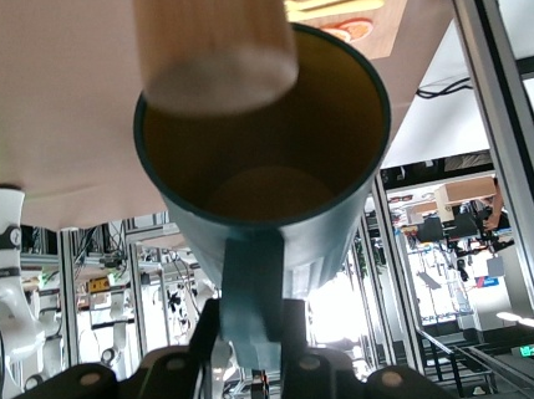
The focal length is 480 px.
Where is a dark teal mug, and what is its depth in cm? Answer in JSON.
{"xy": [264, 187], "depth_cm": 23.8}
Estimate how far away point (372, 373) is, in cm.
11.4
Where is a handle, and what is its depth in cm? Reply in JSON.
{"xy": [372, 1], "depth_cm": 57.6}
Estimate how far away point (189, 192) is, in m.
0.204
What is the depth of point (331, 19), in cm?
60.7
